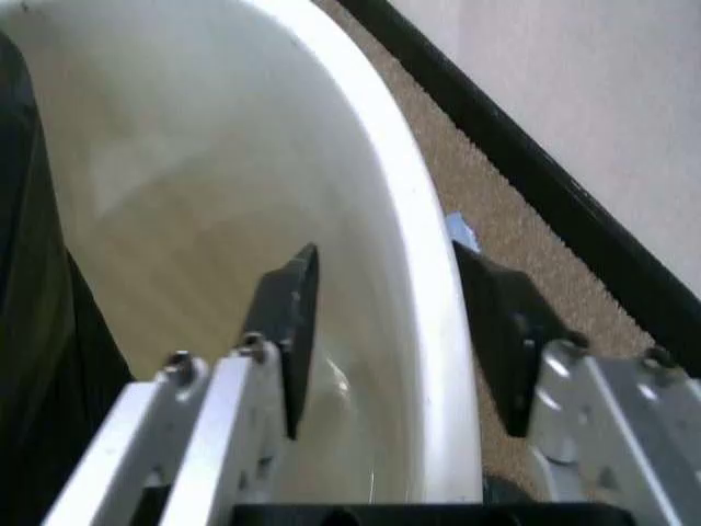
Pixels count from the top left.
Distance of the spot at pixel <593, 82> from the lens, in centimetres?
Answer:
Its depth is about 26.1 cm.
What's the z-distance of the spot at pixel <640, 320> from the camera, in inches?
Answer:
Approximately 12.1 in.
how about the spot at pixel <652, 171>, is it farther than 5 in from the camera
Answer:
yes
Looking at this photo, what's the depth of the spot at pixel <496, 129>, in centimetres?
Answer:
Maybe 36.7 cm.
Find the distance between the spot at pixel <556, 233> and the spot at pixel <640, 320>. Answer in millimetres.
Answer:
The distance is about 89 mm.
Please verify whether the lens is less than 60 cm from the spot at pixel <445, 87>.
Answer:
yes
